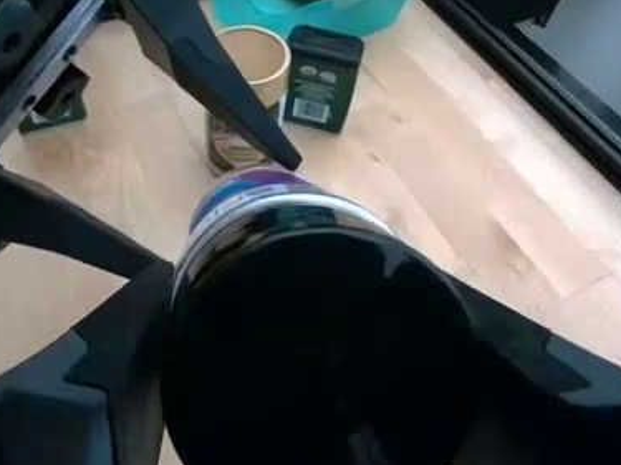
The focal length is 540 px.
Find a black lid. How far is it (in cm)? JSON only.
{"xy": [317, 381], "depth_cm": 7.3}
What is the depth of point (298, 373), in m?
0.07
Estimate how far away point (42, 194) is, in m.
0.15
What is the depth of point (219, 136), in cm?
38.6
